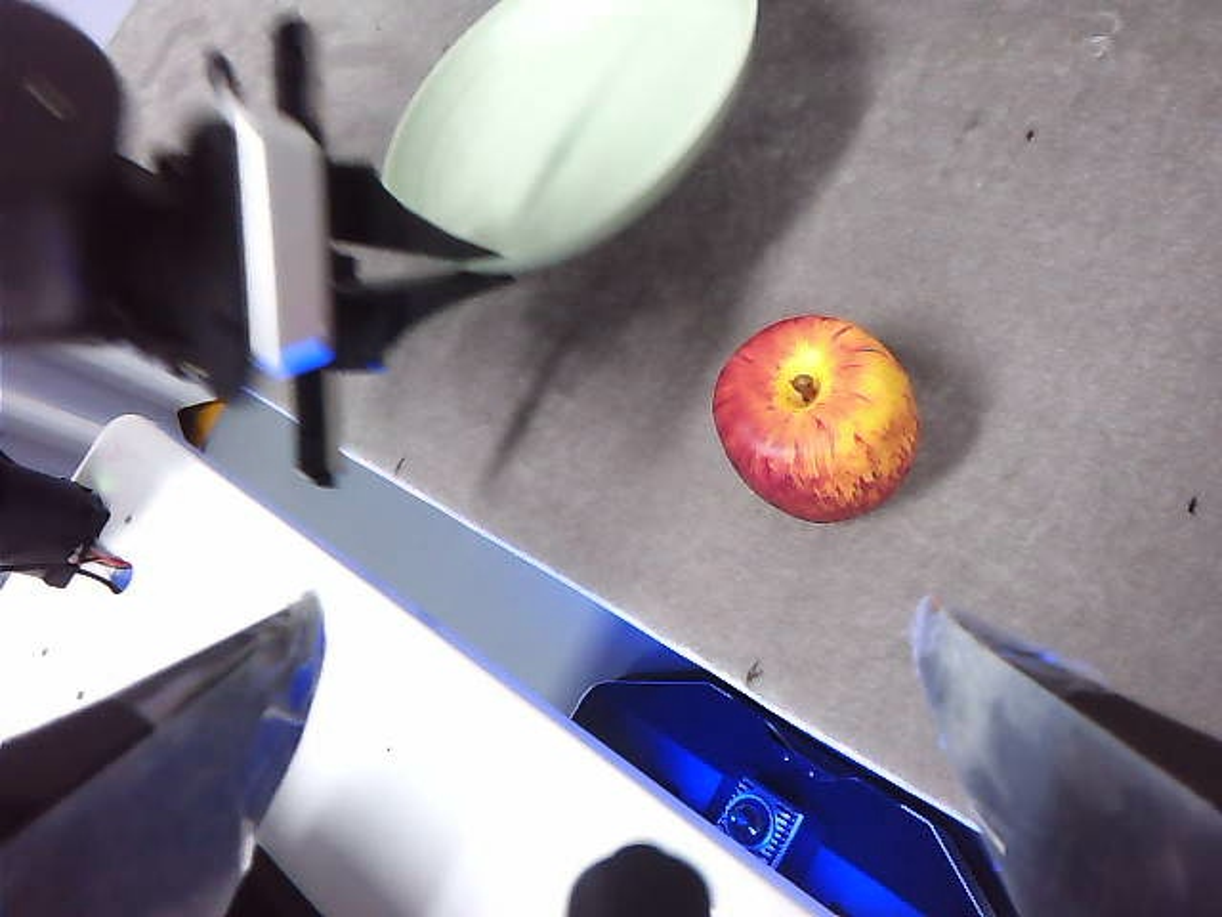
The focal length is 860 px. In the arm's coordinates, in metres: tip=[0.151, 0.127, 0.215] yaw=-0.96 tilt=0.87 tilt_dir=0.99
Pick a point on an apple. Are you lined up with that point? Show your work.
Apple: at (816, 419)
Going straight down, the gripper lands at: (854, 750)
Gap right in the image ≈ 0.009 m (as if seen from straight overhead; perspective puts the point's pixel left of the landing spot)
Gap up in the image ≈ 0.100 m
Image right, in the arm's axes = (cos(yaw), sin(yaw)) = (cos(-0.96), sin(-0.96)) = (0.574, -0.819)
Image up, in the arm's axes = (-sin(yaw), cos(yaw)) = (0.819, 0.574)
Move = gap right × image right + gap up × image up = 0.009 × (0.574, -0.819) + 0.100 × (0.819, 0.574) = (0.087, 0.050) m
New position = tip + move = (0.151, 0.127) + (0.087, 0.050) = (0.238, 0.177) m
Length of the move = √(0.087² + 0.050²) = 0.100 m
Lined up (within 0.02 m)? 0.100 ≥ 0.02, so no
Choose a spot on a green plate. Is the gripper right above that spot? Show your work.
Green plate: at (566, 113)
Going straight down, the gripper lands at: (854, 750)
Gap right in the image ≈ -0.100 m
Gap up in the image ≈ 0.292 m
Image right, in the arm's axes = (cos(yaw), sin(yaw)) = (cos(-0.96), sin(-0.96)) = (0.574, -0.819)
Image up, in the arm's axes = (-sin(yaw), cos(yaw)) = (0.819, 0.574)
Move = gap right × image right + gap up × image up = -0.100 × (0.574, -0.819) + 0.292 × (0.819, 0.574) = (0.182, 0.250) m
New position = tip + move = (0.151, 0.127) + (0.182, 0.250) = (0.333, 0.377) m
Length of the move = √(0.182² + 0.250²) = 0.309 m
Lined up (within 0.02 m)? 0.309 ≥ 0.02, so no
